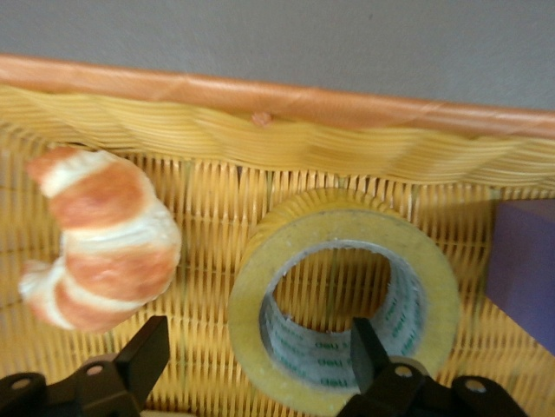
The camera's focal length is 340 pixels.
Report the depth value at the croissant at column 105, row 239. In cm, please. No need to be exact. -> The camera is 15 cm from the croissant at column 105, row 239.
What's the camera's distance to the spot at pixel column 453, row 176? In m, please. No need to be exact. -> Somewhere near 0.18 m.
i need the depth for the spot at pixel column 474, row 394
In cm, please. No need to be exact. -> Roughly 9 cm.
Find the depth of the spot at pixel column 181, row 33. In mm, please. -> It's about 177 mm away.
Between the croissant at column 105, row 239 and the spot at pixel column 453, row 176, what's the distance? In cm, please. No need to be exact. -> Roughly 18 cm in a straight line.
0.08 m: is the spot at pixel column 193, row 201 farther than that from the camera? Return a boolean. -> true
